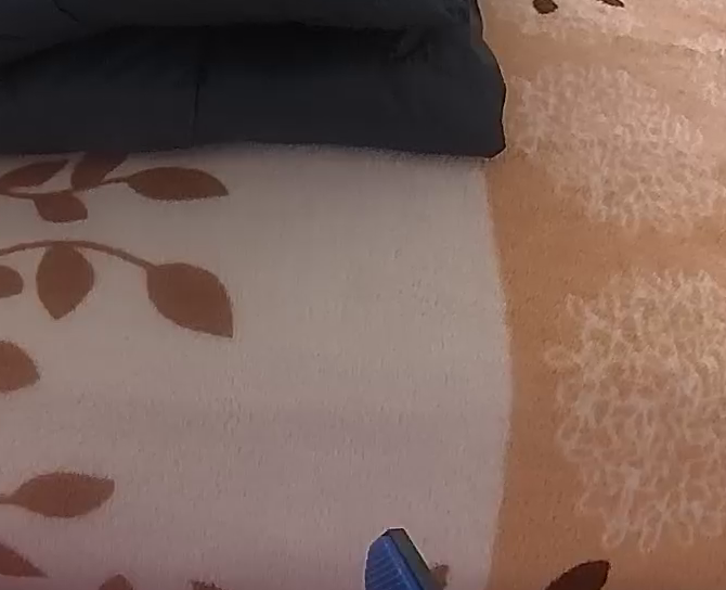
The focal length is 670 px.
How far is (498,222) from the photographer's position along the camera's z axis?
0.785 feet

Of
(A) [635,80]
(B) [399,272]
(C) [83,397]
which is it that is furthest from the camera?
(A) [635,80]

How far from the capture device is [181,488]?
0.19 metres

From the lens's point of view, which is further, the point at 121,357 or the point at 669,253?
the point at 669,253

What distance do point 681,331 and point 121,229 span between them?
0.20 metres

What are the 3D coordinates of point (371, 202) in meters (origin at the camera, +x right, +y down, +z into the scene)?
(0.004, -0.033, 0.238)

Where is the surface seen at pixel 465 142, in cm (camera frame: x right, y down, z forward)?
(4.0, -5.7, 24.7)

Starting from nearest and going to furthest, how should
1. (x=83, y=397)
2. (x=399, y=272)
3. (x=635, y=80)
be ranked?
(x=83, y=397) < (x=399, y=272) < (x=635, y=80)

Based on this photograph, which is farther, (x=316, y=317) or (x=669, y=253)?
(x=669, y=253)

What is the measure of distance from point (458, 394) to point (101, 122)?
0.509 ft

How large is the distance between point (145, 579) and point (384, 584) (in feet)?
0.41

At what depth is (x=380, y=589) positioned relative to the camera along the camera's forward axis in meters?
0.11

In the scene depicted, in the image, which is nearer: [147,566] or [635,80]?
[147,566]

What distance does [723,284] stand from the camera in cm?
23.7

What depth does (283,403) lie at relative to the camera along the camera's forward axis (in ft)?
0.66

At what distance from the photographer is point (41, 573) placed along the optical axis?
7.76 inches

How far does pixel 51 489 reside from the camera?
0.627 feet

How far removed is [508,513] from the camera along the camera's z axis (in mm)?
203

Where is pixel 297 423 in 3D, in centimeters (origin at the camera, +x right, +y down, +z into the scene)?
(-1.9, 3.8, 19.9)

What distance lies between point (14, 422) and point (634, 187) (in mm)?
250

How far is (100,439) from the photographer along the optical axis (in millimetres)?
194

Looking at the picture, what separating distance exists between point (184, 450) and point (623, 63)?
276mm
